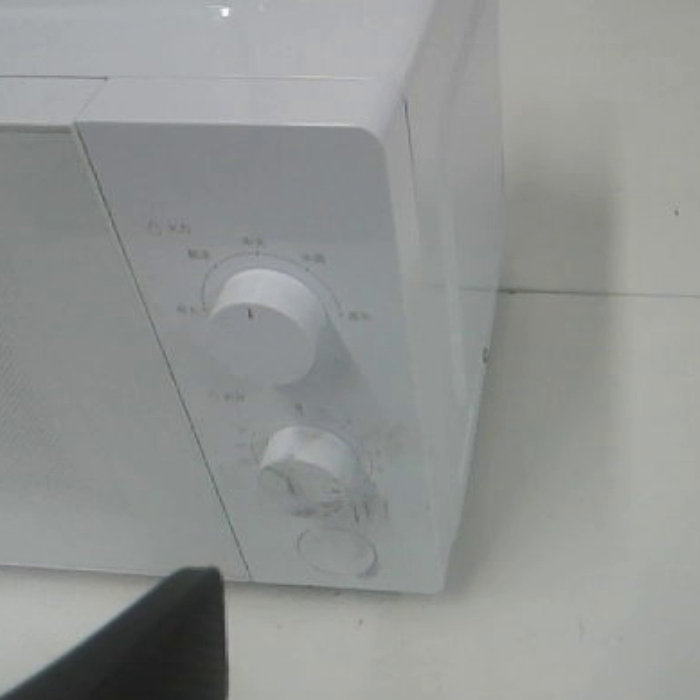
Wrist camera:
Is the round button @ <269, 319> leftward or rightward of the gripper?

left

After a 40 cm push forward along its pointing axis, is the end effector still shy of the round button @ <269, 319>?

Nope

